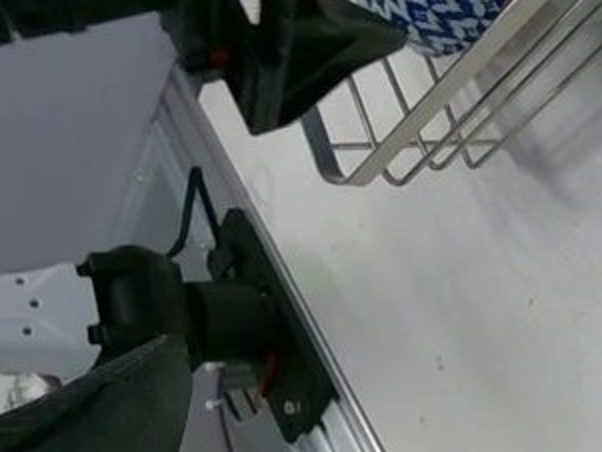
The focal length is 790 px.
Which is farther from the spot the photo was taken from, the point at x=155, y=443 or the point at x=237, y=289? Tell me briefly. Probably the point at x=237, y=289.
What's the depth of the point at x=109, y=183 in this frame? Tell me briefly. Roughly 88 cm.
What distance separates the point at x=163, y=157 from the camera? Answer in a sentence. It's 82 cm away.
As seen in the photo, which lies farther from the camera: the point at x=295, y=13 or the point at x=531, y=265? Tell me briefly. The point at x=531, y=265, I'd say.
